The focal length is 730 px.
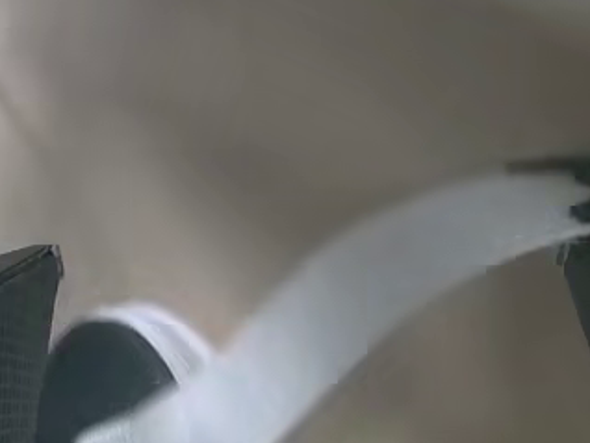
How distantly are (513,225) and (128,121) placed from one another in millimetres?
141

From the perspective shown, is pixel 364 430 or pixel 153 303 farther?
pixel 153 303

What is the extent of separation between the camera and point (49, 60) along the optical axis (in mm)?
255

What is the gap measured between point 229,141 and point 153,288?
0.046 m

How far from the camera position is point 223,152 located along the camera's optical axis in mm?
180

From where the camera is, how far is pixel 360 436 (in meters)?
0.141

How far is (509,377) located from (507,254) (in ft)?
0.100

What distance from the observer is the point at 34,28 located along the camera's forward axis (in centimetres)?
26.7

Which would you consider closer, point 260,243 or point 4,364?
point 4,364

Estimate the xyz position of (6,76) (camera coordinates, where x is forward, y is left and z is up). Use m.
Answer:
(0.281, 0.113, 0.057)

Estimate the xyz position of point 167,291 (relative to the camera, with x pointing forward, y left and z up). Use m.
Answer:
(0.190, 0.033, -0.018)

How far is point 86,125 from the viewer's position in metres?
0.230

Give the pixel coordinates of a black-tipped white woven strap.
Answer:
(397, 273)

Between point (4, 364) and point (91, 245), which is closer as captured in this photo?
point (4, 364)

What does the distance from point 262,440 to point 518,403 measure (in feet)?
0.139

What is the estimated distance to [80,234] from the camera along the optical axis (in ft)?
0.737

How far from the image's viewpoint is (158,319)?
0.599 ft

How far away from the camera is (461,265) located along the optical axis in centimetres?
9.9
